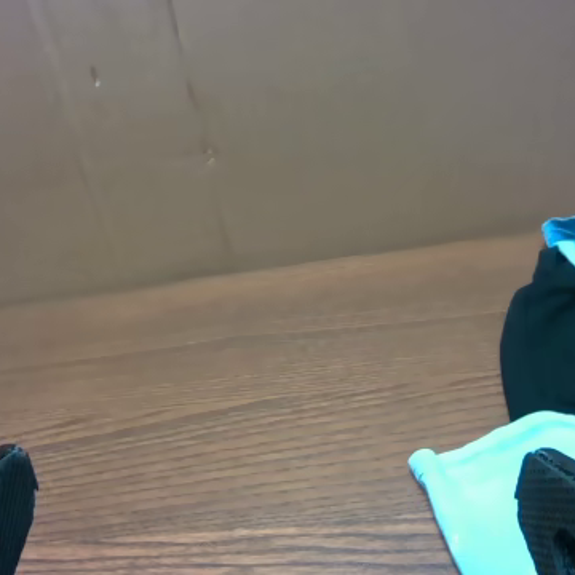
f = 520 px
<question>Teleop check — nudging the hand 190 mm forward, would it still be short of the black cloth near (x=572, y=369)? Return JSON.</question>
<answer>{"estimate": true}</answer>
<question>Which way to the black cloth near (x=572, y=369) from the tool tip, left or right? Return JSON.</question>
<answer>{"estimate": "right"}</answer>
